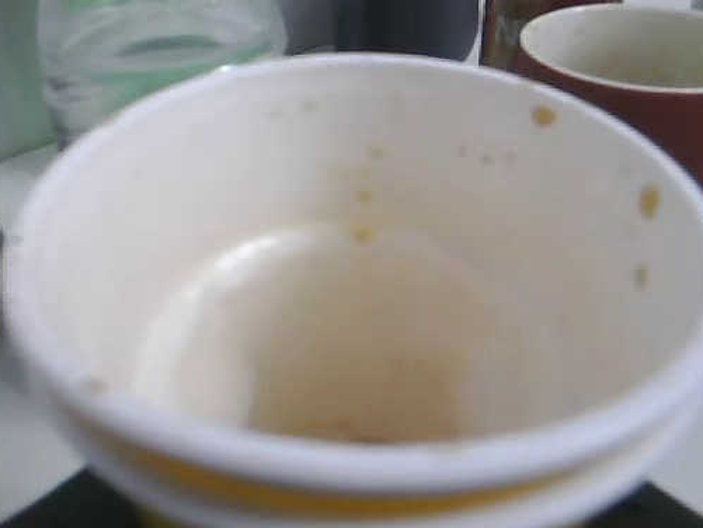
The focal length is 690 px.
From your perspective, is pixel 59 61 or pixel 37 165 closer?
pixel 59 61

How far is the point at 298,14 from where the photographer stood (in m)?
0.45

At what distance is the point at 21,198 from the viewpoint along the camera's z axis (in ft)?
1.03

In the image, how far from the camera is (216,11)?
15.1 cm

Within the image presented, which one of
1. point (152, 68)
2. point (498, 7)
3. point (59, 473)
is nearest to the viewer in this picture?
point (152, 68)

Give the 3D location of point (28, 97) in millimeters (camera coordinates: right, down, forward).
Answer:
(-164, -85, 347)

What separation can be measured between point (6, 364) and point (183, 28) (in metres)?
0.14

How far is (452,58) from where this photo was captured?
390 mm

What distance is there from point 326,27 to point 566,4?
0.721ft

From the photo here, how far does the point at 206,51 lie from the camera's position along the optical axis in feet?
0.49

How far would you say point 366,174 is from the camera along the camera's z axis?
0.372 feet

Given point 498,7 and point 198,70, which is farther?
point 498,7

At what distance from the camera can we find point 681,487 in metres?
0.18

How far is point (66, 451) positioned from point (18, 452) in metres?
0.01

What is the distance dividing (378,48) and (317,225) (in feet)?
0.94

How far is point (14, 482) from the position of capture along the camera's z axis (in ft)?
0.62

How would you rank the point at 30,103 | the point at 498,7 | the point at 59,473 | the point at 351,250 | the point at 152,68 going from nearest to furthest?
the point at 351,250 → the point at 152,68 → the point at 59,473 → the point at 498,7 → the point at 30,103

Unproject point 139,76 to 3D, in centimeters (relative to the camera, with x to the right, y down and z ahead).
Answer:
(-4.6, -4.1, 14.7)

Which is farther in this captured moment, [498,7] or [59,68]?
[498,7]

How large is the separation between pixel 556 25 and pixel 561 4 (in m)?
0.06

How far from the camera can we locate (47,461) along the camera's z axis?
19.6 centimetres

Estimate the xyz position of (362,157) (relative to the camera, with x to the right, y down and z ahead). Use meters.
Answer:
(0.002, -0.017, 0.112)
